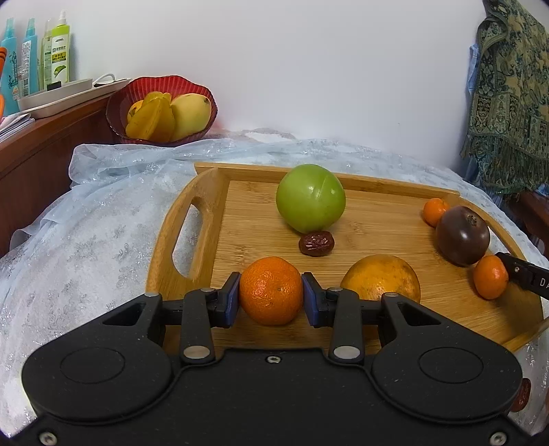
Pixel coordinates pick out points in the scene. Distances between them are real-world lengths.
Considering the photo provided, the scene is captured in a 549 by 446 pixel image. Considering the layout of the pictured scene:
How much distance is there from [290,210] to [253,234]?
0.133ft

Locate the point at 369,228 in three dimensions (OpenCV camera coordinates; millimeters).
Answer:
(99, 13, 252)

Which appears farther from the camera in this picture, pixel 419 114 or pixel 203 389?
pixel 419 114

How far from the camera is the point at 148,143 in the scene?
0.37 metres

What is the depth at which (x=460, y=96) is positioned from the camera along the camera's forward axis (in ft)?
1.78

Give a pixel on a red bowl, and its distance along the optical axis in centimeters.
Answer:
(117,113), 38.9 centimeters

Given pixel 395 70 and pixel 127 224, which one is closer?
pixel 127 224

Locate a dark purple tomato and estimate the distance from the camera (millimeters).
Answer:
(462, 235), 199 millimeters

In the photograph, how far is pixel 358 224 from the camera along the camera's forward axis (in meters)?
0.25

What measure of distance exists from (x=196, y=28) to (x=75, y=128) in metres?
0.35

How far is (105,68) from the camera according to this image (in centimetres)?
47.5

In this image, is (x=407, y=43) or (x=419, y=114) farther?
(x=419, y=114)

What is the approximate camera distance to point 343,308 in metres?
0.09

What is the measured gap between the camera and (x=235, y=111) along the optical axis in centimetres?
58.3

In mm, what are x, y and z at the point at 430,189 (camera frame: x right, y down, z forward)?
(228, -39, 319)

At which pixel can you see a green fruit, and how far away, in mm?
(311, 201), 202 mm

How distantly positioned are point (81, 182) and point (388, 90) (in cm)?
68.3

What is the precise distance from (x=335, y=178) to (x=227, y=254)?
0.362 feet

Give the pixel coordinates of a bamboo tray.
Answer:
[240, 206]

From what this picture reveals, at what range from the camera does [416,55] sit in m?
0.49

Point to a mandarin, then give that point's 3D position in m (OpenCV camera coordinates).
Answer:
(271, 290), at (-0.001, 0.039, 0.131)

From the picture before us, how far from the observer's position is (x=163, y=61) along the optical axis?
49.4cm
